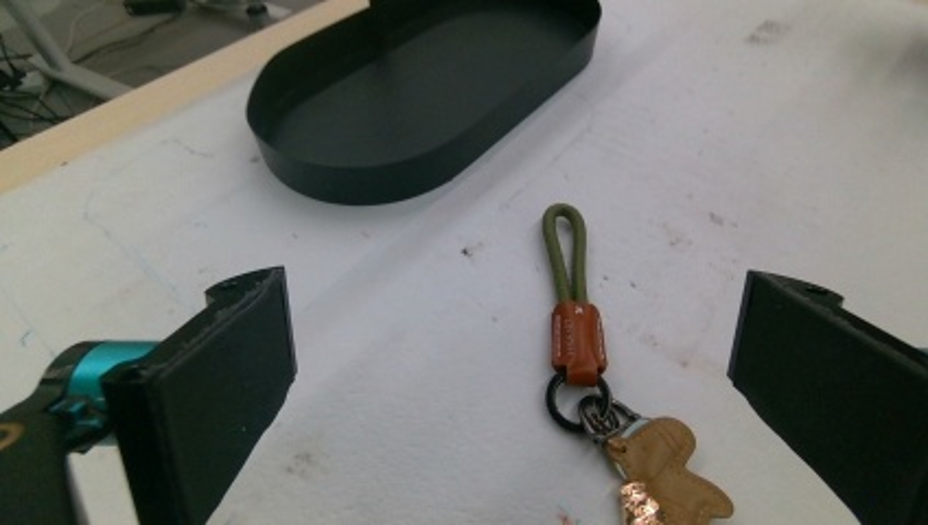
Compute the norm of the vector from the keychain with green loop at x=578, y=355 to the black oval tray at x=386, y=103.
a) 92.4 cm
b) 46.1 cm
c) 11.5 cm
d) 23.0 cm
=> d)
